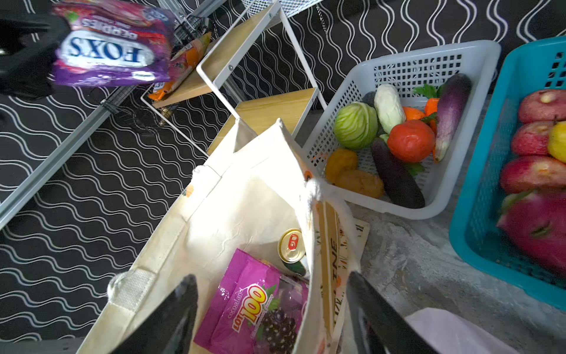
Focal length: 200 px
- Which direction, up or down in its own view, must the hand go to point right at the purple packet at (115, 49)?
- up
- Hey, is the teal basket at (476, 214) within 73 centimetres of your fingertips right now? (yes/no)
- yes
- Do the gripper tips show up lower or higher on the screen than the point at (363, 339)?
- higher
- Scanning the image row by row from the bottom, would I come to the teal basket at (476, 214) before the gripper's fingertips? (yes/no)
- no
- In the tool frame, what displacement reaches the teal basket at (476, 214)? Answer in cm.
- right 25.8 centimetres, down 6.9 centimetres, forward 13.4 centimetres
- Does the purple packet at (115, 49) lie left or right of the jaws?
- left
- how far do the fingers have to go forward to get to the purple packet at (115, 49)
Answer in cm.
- ~21.1 centimetres
